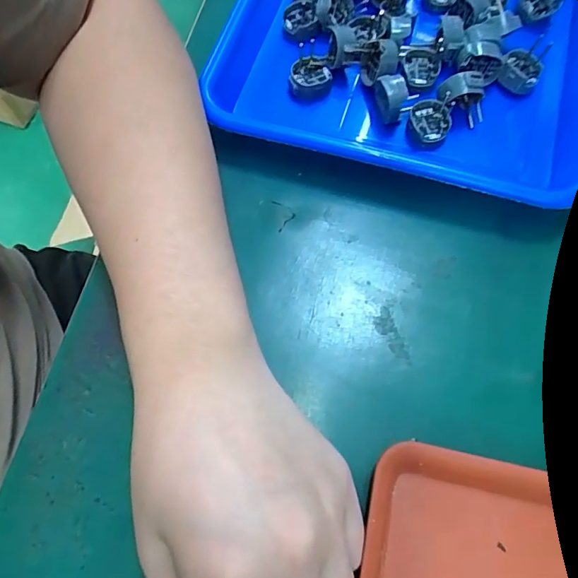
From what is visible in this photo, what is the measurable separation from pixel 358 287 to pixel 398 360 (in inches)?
1.89

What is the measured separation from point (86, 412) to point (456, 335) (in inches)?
8.08

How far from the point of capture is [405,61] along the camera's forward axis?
1.082 feet

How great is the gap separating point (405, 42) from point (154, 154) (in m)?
0.198

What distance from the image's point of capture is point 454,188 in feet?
0.919

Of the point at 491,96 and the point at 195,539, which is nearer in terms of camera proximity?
the point at 195,539

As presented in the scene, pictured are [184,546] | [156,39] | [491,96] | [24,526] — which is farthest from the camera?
[491,96]

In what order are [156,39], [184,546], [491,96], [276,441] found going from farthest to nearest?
[491,96] > [156,39] > [276,441] > [184,546]

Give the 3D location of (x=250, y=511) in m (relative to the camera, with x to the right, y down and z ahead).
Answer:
(-0.013, 0.077, 0.164)

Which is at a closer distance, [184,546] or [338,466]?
[184,546]

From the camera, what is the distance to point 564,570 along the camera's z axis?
0.214 m

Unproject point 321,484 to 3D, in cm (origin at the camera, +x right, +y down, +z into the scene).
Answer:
(1.3, 7.7, 18.6)

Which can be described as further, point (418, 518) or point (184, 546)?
point (418, 518)

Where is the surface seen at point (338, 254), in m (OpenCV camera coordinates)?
(0.029, -0.021, 0.283)

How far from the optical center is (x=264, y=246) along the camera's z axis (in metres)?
0.290

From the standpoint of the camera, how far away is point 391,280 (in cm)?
27.8

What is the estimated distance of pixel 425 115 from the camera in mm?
310

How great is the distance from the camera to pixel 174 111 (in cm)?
26.2

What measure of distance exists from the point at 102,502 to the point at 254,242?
16.4 centimetres

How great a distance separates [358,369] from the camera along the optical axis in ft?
0.848

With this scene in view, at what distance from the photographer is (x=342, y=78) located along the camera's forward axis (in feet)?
1.065

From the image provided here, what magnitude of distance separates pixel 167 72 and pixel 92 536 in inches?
9.79
